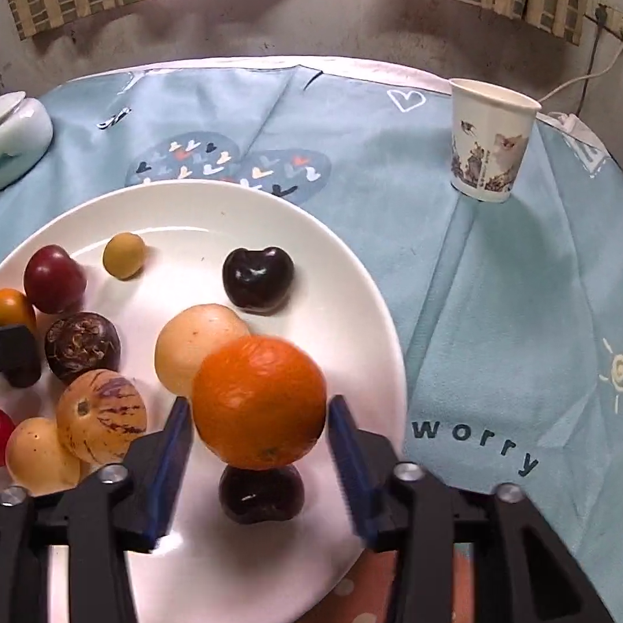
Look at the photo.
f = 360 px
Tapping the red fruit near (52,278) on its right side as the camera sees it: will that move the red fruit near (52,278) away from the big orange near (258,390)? Yes
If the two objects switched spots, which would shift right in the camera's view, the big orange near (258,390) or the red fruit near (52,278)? The red fruit
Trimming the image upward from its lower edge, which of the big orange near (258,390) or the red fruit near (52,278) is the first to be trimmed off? The big orange
